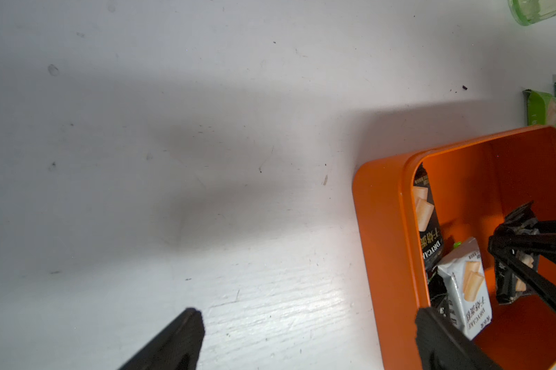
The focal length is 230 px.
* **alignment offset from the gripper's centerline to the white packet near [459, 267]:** 12 cm right; 5 cm down
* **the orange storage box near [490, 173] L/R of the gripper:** Right
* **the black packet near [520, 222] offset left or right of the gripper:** 19 cm right
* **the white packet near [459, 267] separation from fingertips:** 15 cm
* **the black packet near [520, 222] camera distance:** 21 cm
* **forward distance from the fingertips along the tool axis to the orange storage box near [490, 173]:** 17 cm
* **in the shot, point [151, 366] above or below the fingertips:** Below
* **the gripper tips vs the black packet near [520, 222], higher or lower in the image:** Lower
